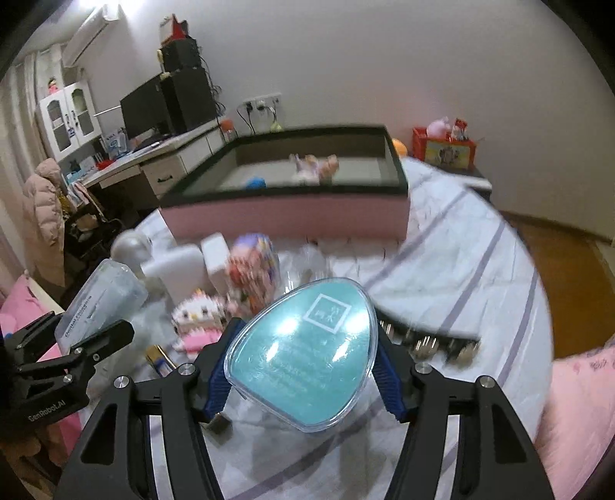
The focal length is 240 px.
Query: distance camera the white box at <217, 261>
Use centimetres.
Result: The camera is 17.7cm from the white box at <217, 261>.
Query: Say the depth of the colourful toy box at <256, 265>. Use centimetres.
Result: That's 16.3cm.
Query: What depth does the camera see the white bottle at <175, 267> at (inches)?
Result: The camera is 6.8in from the white bottle at <175, 267>.
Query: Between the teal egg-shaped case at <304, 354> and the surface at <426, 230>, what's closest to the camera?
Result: The teal egg-shaped case at <304, 354>, I think.
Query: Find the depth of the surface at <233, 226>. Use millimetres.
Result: Roughly 250mm.
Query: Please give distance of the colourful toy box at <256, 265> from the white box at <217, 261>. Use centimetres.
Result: They're about 3.7cm apart.
